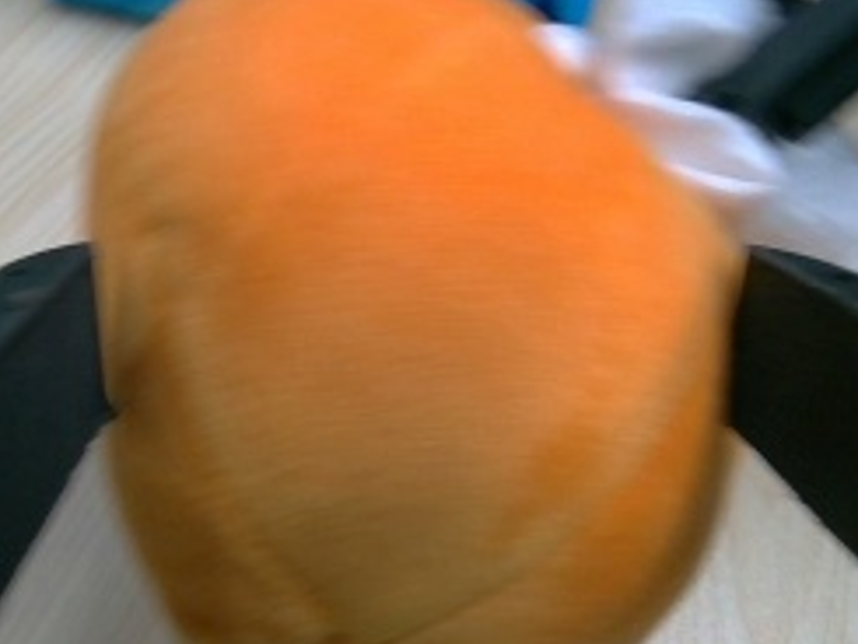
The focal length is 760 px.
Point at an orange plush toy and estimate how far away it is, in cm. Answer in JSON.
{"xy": [421, 274], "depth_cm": 7.8}
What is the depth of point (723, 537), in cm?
17.2
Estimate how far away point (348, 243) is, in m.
0.080
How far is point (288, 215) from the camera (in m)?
0.081
